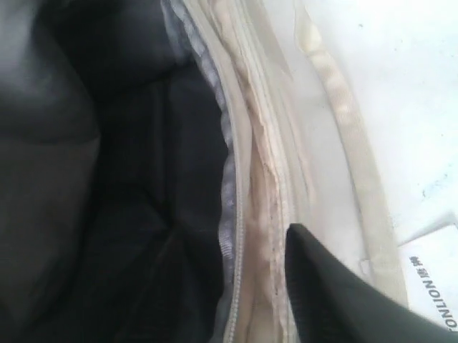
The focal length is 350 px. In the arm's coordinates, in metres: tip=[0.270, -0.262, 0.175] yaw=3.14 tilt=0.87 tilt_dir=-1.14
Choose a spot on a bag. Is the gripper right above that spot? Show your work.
Bag: at (226, 174)
Going straight down, the gripper lands at: (270, 261)
Error right in the image ≈ -0.016 m
Error up in the image ≈ 0.038 m
Image right, in the arm's axes = (cos(yaw), sin(yaw)) = (cos(3.14), sin(3.14)) = (-1.000, 0.002)
Image up, in the arm's axes = (-sin(yaw), cos(yaw)) = (-0.002, -1.000)
Move = error right × image right + error up × image up = -0.016 × (-1.000, 0.002) + 0.038 × (-0.002, -1.000) = (0.016, -0.038) m
Goal = tip + move = (0.270, -0.262) + (0.016, -0.038) = (0.286, -0.300) m
Distance to move = √(0.016² + (-0.038)²) = 0.041 m
Lined up (within 0.02 m)? 0.041 ≥ 0.02, so no
